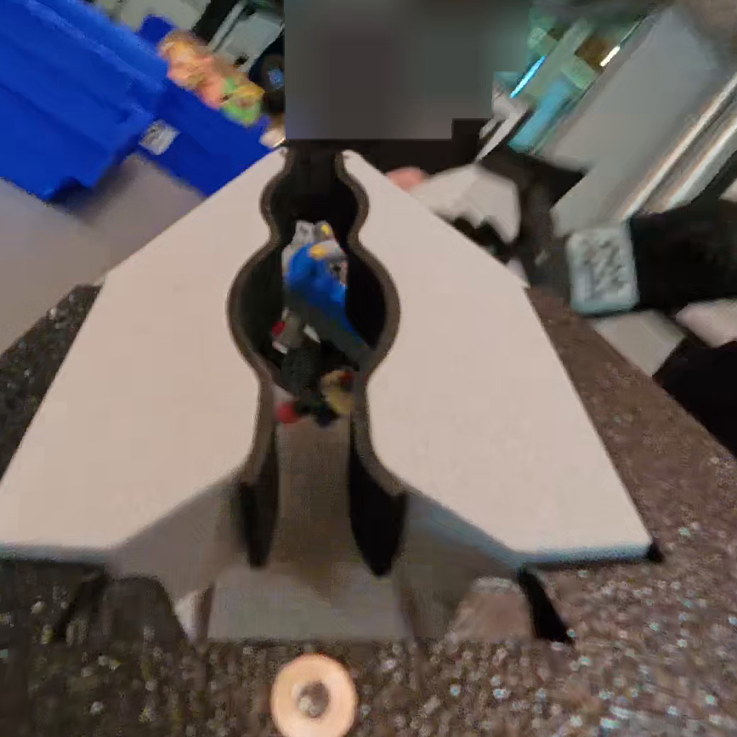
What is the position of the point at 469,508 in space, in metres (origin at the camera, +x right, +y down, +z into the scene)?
(0.010, 0.012, 0.073)

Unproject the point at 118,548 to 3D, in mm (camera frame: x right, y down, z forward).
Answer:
(-24, 15, 67)

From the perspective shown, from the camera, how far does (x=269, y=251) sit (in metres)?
0.101

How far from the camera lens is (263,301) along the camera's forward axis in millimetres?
100

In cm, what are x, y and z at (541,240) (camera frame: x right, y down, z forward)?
(7.6, -6.2, 30.6)

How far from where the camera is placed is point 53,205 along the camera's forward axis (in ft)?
1.386

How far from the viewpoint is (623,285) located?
320 mm

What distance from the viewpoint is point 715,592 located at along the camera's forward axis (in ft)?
0.226

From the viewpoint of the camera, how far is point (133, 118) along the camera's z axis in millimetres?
534

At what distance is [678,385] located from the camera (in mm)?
424

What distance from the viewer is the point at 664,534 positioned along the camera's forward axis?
72 mm

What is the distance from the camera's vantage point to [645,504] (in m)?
0.075
